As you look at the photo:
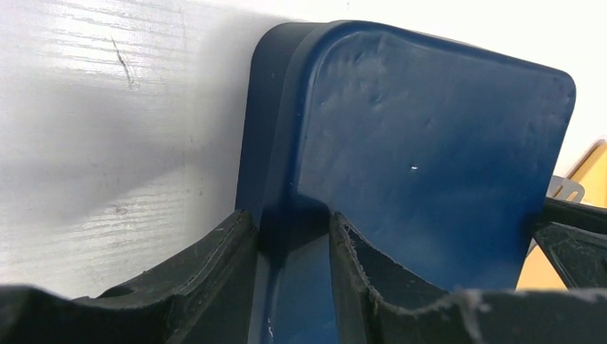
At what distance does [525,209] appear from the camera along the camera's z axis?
0.22 meters

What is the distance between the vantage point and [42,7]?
0.421 feet

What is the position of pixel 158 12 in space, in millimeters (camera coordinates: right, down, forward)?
(-56, -62, 149)

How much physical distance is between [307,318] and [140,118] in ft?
0.35

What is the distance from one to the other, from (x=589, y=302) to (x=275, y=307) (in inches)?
4.95

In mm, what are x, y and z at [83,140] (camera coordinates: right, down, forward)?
(-85, -12, 147)

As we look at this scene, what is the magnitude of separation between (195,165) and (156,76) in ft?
0.14

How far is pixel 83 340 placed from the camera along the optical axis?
4.2 centimetres

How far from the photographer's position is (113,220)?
0.533ft

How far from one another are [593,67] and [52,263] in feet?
1.56

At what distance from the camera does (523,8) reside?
0.28 m

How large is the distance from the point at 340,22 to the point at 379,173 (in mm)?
60

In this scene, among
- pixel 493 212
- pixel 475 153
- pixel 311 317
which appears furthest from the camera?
pixel 493 212

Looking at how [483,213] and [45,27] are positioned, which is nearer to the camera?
[45,27]

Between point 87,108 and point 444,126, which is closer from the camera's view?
point 87,108

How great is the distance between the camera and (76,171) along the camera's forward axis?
14.9 centimetres

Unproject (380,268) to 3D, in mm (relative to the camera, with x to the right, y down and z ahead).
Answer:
(18, 22, 87)

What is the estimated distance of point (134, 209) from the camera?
0.17 meters

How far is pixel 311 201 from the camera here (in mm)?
141

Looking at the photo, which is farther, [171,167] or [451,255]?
[451,255]

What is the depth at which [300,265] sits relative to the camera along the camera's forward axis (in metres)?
0.15

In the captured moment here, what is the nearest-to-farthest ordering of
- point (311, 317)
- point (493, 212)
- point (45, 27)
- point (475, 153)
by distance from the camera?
point (45, 27) < point (311, 317) < point (475, 153) < point (493, 212)

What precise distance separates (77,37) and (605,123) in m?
0.53
